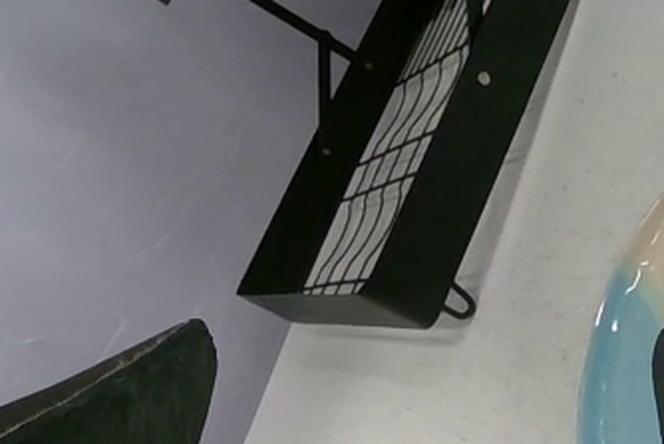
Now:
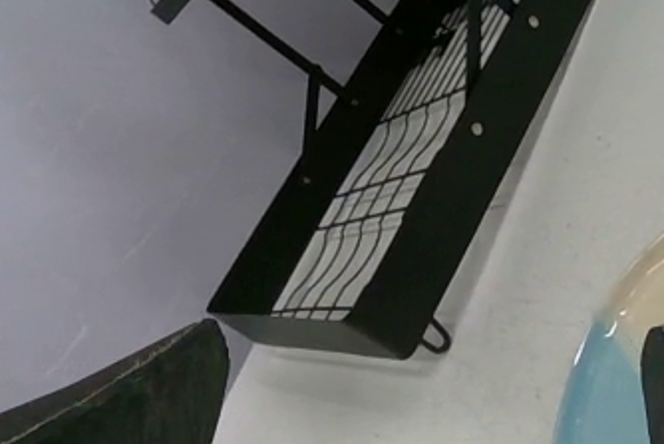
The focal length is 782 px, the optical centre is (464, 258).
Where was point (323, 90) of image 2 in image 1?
[334, 56]
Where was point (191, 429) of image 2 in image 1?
on the gripper
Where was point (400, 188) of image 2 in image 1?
[417, 150]
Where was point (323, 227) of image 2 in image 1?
[347, 198]
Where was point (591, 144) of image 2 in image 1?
[606, 82]
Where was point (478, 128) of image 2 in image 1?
[485, 78]
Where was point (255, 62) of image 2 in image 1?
[266, 35]
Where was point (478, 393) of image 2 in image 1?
[504, 358]
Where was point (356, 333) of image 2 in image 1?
[377, 306]
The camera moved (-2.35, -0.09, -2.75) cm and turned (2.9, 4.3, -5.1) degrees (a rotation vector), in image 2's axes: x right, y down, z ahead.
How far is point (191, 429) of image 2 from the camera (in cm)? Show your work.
In image 1: it moves with the camera, so can't triangulate
Depth by eye ≈ 13.2 cm
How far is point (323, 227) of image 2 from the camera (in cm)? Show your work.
In image 1: (347, 198)
Lens distortion: small
With the camera's turn undone = (347, 198) rotated by (-2.9, -4.3, 5.1) degrees = (291, 224)
Disparity in x = 291 - 323 = -32 px
Pixels from centre = 291 - 464 = -173 px
Depth = (focal length × move right - pixels from centre × move ahead) / disparity = (782 × (-2.35) - (-173) × (-2.75)) / (-32) = (-1837.7 - 475.75) / (-32) = -2313.45 / (-32) = 72.3 cm
